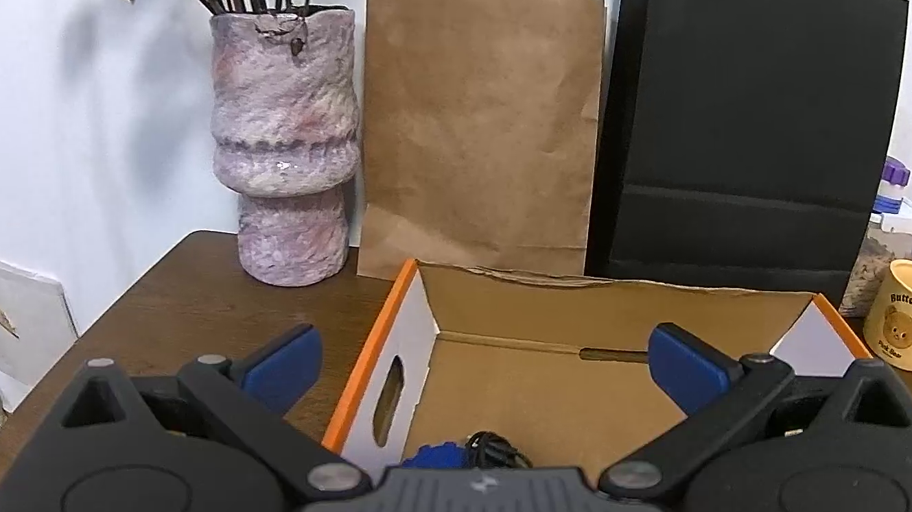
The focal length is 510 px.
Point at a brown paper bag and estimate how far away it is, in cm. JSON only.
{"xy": [480, 83], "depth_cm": 41.2}
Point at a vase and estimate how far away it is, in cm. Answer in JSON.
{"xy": [285, 120], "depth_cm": 36.6}
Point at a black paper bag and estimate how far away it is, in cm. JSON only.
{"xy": [750, 107], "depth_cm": 35.6}
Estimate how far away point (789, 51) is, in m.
0.34
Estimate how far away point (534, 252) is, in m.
0.44
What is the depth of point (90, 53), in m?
0.47
